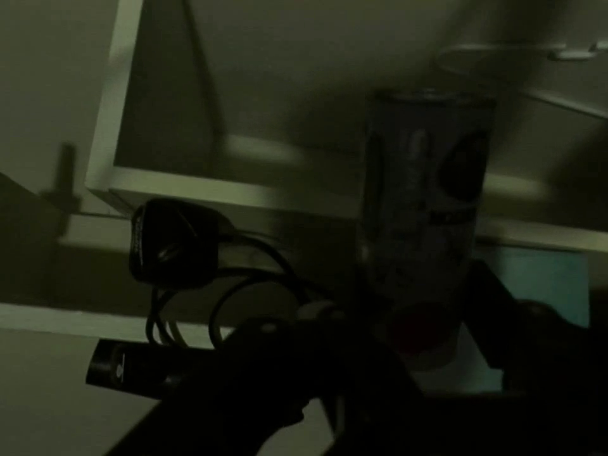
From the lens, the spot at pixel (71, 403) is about 61.0 centimetres away.
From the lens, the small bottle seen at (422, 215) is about 13.8 centimetres away.
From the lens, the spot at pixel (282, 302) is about 59.5 centimetres away.
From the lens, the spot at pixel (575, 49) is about 38.7 centimetres away.
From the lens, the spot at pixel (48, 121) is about 66.4 centimetres away.
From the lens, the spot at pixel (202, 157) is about 59.8 centimetres away.
